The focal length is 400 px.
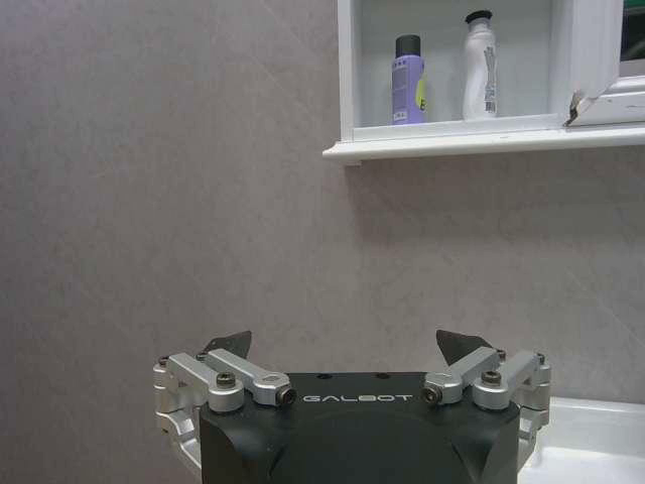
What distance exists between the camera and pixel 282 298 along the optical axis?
25.72 inches

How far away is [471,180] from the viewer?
1.940 feet

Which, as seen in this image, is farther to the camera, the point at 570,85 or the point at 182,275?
the point at 182,275

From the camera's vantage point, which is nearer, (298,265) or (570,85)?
(570,85)

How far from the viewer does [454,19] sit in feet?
1.67

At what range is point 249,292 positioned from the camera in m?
0.66

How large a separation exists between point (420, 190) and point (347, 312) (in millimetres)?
233

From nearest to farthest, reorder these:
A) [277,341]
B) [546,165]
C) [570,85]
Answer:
1. [570,85]
2. [546,165]
3. [277,341]

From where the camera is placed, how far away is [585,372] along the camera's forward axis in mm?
590

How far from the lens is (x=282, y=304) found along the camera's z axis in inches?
25.80

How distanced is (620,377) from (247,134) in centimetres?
66.1

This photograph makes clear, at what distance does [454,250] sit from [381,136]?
0.24 meters

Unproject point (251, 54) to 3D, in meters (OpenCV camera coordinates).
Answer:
(-0.106, -0.280, 0.575)

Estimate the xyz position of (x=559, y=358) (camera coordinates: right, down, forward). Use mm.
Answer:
(357, 169, 597)

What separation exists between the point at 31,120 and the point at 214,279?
0.42 metres

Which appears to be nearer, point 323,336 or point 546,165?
point 546,165

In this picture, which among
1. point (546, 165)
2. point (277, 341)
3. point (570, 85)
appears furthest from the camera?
point (277, 341)

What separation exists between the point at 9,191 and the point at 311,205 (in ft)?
1.82

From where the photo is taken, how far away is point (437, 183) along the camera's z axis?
60.4 cm

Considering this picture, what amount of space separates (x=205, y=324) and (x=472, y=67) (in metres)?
0.54

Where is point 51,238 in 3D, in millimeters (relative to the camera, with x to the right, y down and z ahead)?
(-482, -16, 695)

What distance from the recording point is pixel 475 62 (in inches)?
17.76

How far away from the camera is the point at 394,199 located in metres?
0.62
